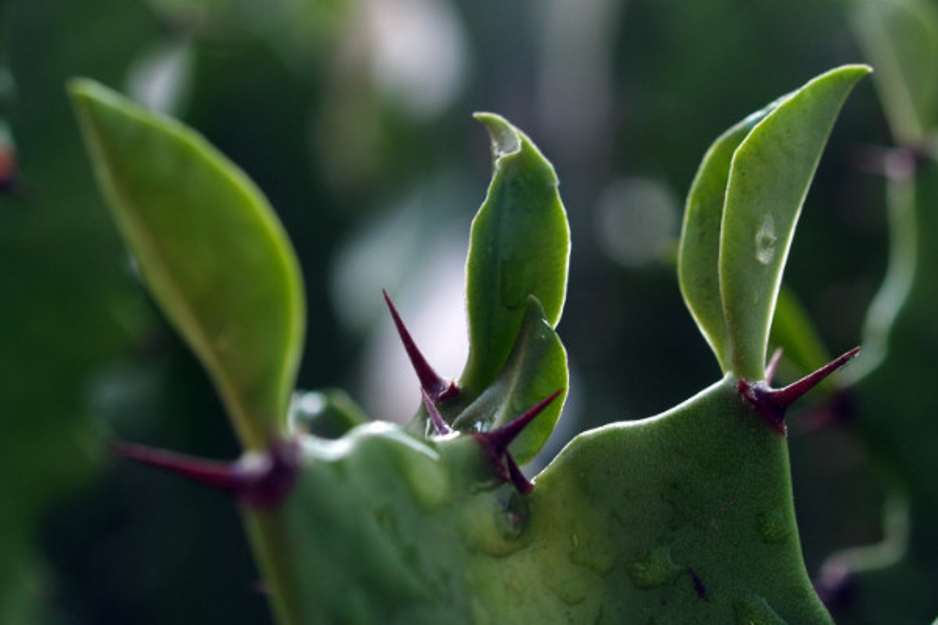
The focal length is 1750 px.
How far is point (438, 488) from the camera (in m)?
0.156
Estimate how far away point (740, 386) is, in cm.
16.5
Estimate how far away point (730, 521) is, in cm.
16.6
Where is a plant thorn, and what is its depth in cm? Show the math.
Location: (230, 477)
Edges: (114, 452), (296, 478)
Apparent span = √((296 − 114)² + (478 − 452)²) = 184 px
True span ≈ 1.5 cm
Depth = focal length × true span / apparent span = 1750 × 1.5 / 184 = 14.3 cm
